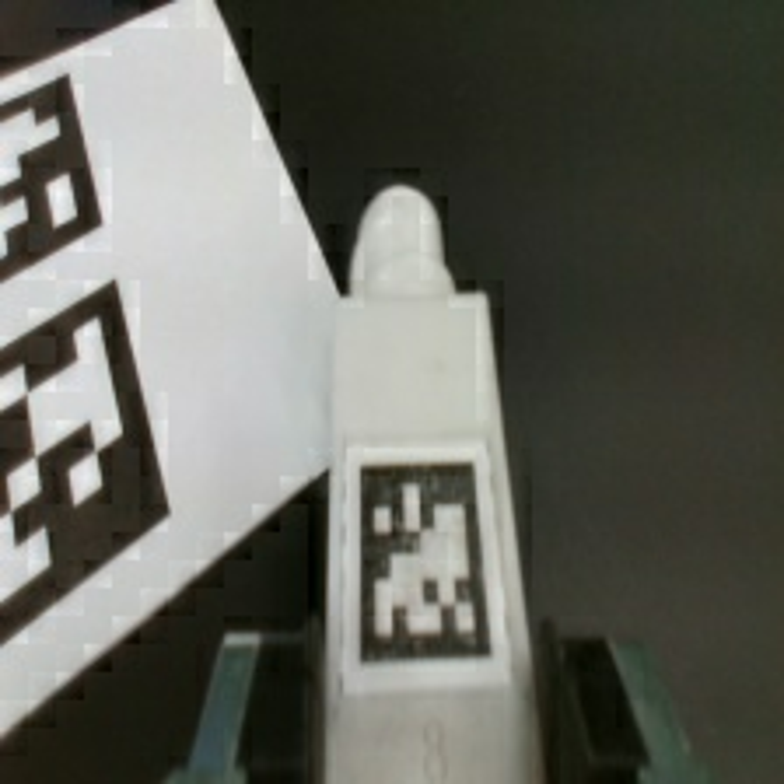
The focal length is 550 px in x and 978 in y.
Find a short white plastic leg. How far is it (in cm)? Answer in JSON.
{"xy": [414, 351], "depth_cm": 8.9}
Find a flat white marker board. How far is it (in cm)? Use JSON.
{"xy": [218, 218], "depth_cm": 15.8}
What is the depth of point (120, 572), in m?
0.118
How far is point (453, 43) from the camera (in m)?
0.195
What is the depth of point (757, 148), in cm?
17.8
